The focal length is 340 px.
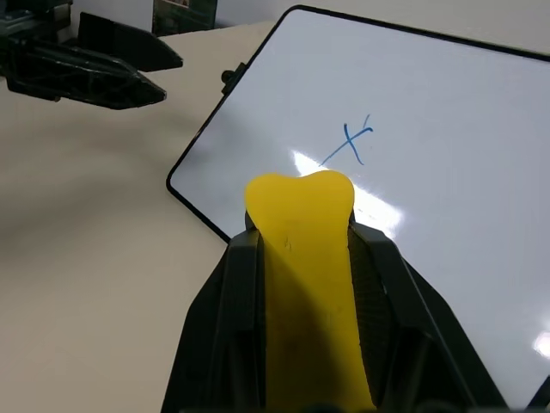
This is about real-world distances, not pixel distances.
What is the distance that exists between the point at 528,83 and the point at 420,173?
0.078 m

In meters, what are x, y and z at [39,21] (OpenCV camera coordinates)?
(-0.135, -0.108, 0.196)

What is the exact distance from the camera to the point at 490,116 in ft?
0.640

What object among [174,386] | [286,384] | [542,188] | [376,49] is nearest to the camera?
[174,386]

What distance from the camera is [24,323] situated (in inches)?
7.92

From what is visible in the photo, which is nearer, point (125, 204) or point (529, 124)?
point (529, 124)

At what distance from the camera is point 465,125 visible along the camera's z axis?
200mm

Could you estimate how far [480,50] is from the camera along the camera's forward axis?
211 millimetres

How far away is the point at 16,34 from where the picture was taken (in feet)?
0.566

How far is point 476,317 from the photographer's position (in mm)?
168

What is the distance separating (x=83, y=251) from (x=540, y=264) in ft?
0.917

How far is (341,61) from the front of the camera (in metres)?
0.255

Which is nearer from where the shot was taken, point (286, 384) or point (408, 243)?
point (286, 384)

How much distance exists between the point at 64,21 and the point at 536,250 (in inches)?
12.08

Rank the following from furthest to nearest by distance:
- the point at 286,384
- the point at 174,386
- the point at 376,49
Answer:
1. the point at 376,49
2. the point at 286,384
3. the point at 174,386

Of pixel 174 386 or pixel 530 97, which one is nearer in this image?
pixel 174 386

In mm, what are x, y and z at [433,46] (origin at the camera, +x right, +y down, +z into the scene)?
(110, -108, 226)

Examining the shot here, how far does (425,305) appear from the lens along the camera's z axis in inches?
2.58

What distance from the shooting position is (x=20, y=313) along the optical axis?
207mm

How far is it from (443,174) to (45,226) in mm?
283

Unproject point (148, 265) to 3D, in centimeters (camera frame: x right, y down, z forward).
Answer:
(-8.7, 4.2, 24.0)

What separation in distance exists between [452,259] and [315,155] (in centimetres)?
10.9

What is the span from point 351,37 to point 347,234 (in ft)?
0.712
